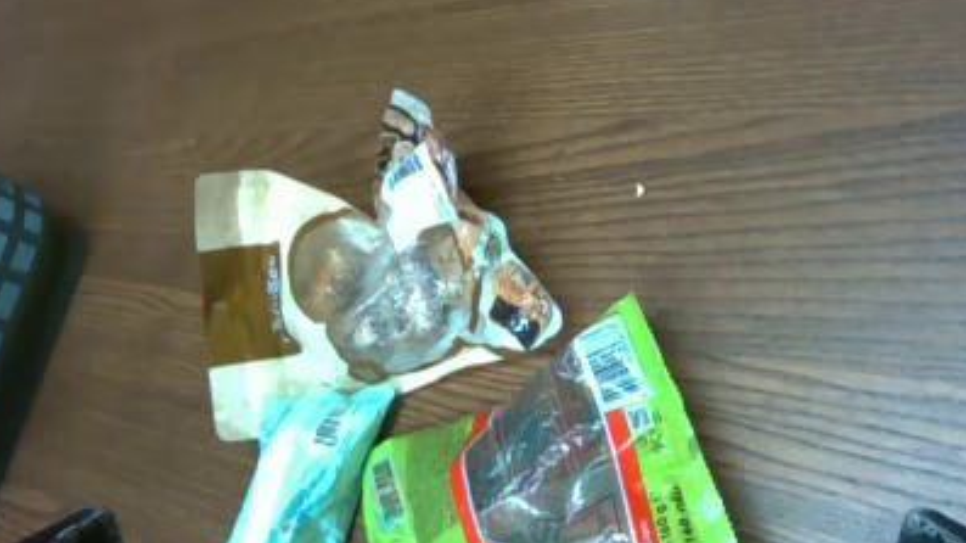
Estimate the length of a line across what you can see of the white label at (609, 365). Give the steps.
Physical size ~ 3.9 cm
Opposite edges: (594, 327), (627, 408)
Apparent size = sqrt((627 - 594)**2 + (408 - 327)**2) = 87 px
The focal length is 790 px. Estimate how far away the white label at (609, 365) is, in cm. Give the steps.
Depth = focal length * physical size / apparent size = 790 * 3.9 / 87 = 35.4 cm
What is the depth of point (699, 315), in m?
0.37
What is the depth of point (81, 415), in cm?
57.8
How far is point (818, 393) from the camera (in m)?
0.33
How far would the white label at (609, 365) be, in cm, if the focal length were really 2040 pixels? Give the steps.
Depth = focal length * physical size / apparent size = 2040 * 3.9 / 87 = 91.4 cm
